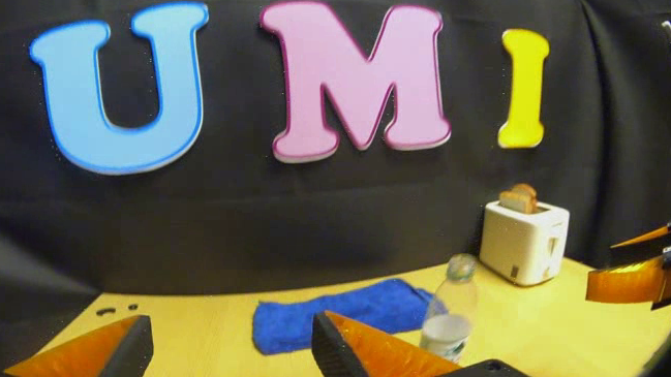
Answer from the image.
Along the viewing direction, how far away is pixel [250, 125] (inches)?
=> It's 20.8 in away.
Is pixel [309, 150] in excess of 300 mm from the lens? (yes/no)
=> yes
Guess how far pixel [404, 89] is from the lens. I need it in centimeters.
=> It's roughly 57.3 cm from the lens.
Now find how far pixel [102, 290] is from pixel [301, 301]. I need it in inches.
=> My estimate is 17.7 in.
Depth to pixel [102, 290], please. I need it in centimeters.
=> The camera is 57.7 cm from pixel [102, 290].
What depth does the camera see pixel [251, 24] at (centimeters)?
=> Roughly 47.7 cm from the viewpoint.
